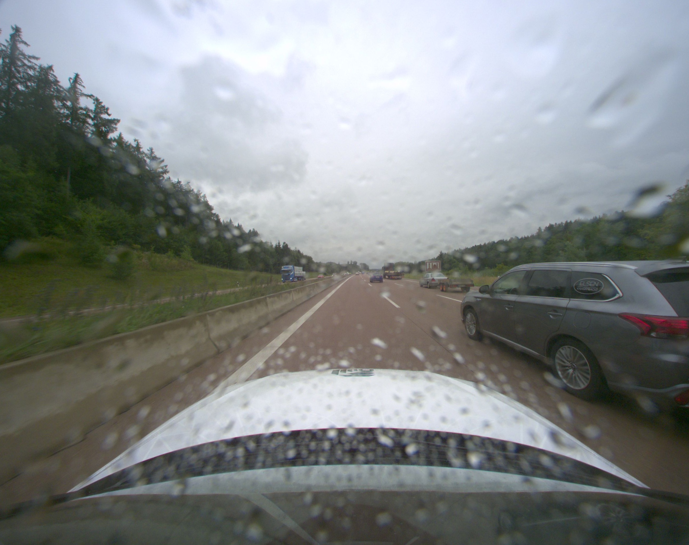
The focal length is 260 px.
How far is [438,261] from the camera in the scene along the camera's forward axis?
50739 mm

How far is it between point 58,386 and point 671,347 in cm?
551

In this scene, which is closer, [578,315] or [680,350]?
[680,350]

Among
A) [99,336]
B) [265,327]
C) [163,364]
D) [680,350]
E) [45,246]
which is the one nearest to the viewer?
[680,350]

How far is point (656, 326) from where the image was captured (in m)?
2.26

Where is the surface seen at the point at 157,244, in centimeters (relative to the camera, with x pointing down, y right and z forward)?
(-517, -3862, 5189)

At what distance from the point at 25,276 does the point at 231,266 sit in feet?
178

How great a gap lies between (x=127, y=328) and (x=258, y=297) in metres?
5.00

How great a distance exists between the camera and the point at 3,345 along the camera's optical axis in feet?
7.92

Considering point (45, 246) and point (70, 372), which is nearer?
point (70, 372)

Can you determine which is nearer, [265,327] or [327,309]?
[265,327]

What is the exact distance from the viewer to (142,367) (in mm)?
3415

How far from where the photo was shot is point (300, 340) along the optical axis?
19.3ft

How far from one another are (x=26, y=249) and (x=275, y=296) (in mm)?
35406

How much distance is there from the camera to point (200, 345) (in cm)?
475

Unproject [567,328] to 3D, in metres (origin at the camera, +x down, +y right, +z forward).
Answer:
(0.71, 2.73, 3.22)

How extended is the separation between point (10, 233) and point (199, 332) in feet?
115

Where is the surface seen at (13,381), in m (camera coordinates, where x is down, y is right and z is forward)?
(0.92, -2.84, 2.17)

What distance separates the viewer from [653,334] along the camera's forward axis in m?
2.31

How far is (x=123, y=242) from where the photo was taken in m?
45.9

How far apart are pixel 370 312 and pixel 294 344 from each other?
15.3 feet

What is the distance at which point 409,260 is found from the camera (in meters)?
51.9

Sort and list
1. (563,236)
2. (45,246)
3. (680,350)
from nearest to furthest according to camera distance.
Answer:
(680,350), (45,246), (563,236)
